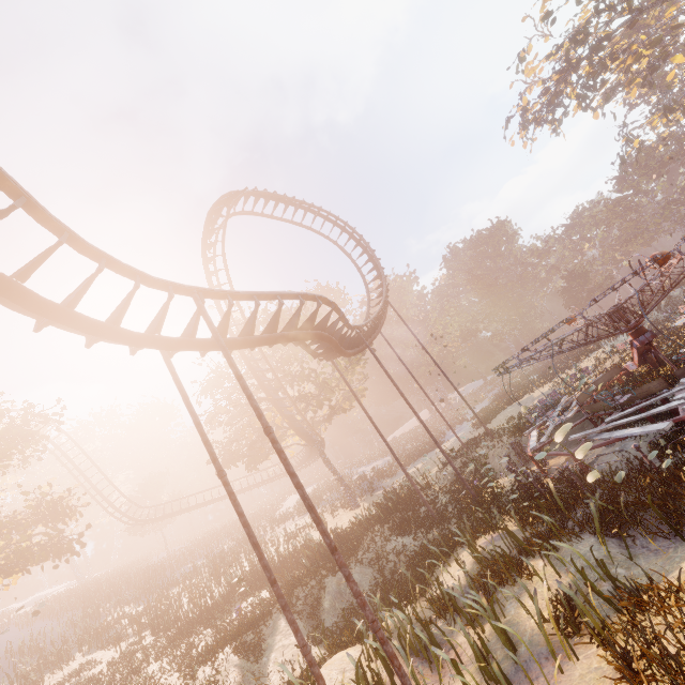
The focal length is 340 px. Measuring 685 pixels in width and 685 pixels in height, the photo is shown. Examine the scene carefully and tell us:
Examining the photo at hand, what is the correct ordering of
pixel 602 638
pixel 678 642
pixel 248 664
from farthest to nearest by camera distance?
pixel 248 664 → pixel 602 638 → pixel 678 642

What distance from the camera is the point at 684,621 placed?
4707mm

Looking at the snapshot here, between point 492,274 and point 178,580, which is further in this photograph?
point 492,274

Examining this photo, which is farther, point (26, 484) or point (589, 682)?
point (26, 484)

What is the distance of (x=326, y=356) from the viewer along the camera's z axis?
16.7 metres

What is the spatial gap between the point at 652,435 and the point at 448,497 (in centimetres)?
913

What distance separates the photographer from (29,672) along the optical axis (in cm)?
1927

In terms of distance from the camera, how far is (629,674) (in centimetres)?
456

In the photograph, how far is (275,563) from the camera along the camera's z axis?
822 inches

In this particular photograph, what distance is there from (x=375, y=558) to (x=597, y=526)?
966cm

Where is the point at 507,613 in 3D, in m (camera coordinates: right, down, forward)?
(3.51, 5.76, 7.27)

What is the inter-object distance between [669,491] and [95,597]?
41.9 meters

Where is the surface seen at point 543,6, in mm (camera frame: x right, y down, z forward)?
(15665, -26191, 26734)

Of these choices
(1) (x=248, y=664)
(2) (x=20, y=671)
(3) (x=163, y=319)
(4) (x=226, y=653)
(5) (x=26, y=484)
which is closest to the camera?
(3) (x=163, y=319)

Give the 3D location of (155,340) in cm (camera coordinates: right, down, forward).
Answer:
(-435, -4, 798)

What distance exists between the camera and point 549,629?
6.23m

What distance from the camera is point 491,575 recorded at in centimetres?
897

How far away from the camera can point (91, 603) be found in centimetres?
2997

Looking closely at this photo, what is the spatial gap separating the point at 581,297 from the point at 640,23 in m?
35.2

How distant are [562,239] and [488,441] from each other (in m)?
58.2

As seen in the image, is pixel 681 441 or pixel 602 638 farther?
pixel 681 441

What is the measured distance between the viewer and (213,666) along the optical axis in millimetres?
11500

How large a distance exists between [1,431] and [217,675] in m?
17.3
